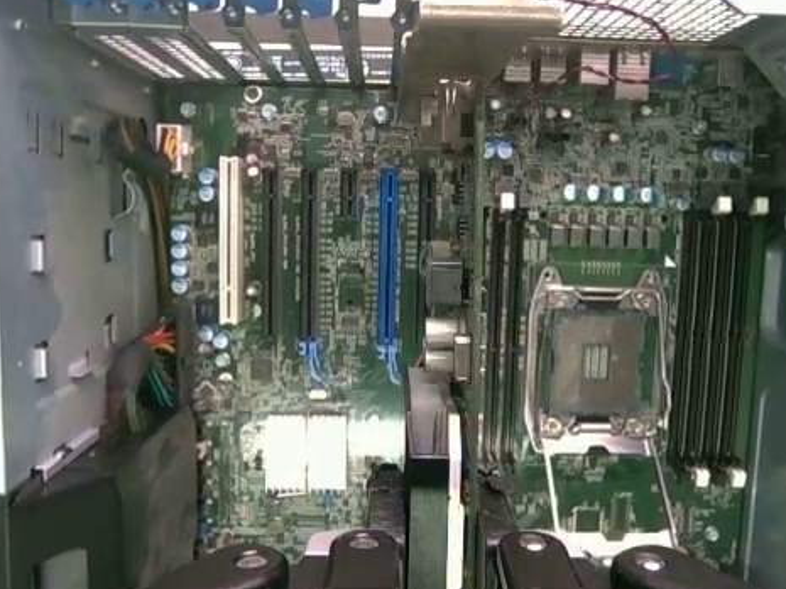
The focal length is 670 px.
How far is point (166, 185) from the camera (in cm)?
34.4
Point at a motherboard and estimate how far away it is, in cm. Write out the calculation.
Location: (325, 224)
Edges: (179, 301), (753, 310)
Apparent size = sqrt((753 - 179)^2 + (310 - 301)^2) = 574 px
Real size: about 31.2 cm
Depth = focal length * real size / apparent size = 670 * 31.2 / 574 = 36.4 cm
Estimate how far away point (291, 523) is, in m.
0.370
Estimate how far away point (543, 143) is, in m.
0.353
